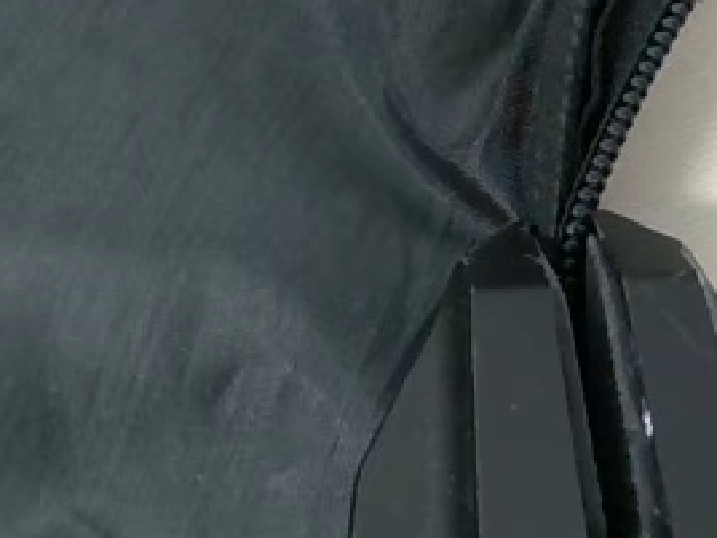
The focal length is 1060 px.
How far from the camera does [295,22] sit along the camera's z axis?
0.372 feet

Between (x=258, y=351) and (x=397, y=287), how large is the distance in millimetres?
15

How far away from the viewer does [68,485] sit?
0.348 feet

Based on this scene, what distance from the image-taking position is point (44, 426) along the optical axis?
0.354 feet

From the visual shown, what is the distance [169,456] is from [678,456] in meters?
0.055

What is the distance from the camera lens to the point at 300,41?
0.370ft

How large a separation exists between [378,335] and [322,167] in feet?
0.062

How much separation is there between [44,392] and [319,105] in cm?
4.0

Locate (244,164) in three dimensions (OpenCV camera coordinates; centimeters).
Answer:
(-1.2, -1.1, 11.0)

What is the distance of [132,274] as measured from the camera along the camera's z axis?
0.110 m

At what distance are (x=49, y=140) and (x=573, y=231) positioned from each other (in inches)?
2.40

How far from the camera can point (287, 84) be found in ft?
0.366

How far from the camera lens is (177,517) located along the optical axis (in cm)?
10.2

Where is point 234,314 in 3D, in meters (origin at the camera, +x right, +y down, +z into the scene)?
(-0.012, 0.004, 0.106)

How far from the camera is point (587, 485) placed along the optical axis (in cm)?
6.5

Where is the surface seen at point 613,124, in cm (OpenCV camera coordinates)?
(2.3, -1.3, 9.1)

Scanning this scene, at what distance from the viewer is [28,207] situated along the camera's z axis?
0.115m

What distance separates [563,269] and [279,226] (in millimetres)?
33
